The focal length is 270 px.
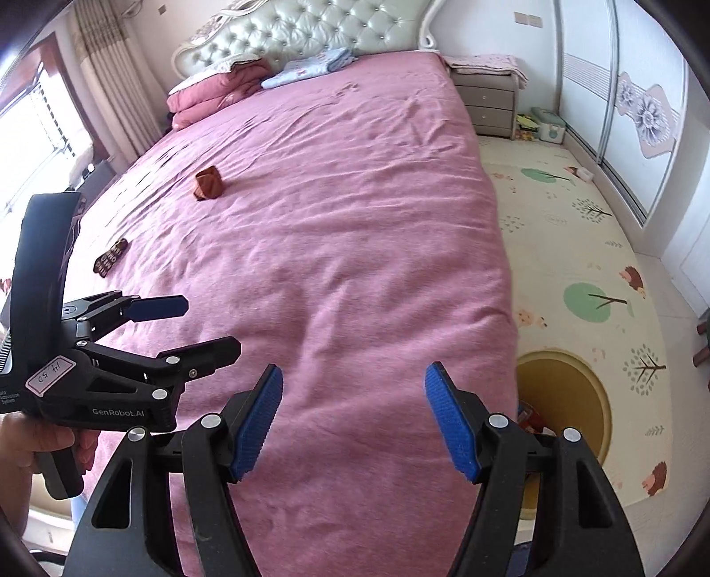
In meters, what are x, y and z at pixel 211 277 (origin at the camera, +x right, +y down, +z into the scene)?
(-0.153, -0.023, 0.265)

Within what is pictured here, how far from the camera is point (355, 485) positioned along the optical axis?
0.425ft

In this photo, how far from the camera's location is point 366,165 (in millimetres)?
331

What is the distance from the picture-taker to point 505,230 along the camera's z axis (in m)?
0.884

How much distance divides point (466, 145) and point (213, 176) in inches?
15.86

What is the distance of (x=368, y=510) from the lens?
12.0 centimetres

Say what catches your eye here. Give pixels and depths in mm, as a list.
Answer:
- pink bedspread [355,222]: 264 mm

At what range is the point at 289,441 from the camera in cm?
14.9

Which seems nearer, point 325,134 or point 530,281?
point 325,134

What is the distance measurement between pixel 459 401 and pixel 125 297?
237 millimetres

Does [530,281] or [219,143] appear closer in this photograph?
[219,143]

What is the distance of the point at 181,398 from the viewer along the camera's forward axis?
18.3cm

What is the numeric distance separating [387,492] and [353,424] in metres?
0.047

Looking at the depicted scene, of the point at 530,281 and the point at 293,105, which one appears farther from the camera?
the point at 530,281

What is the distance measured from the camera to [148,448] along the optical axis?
5.5 cm

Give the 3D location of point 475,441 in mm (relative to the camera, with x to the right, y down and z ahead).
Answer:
(36, 42, 66)

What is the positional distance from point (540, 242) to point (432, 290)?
90.3 centimetres

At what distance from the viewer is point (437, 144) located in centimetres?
34.8
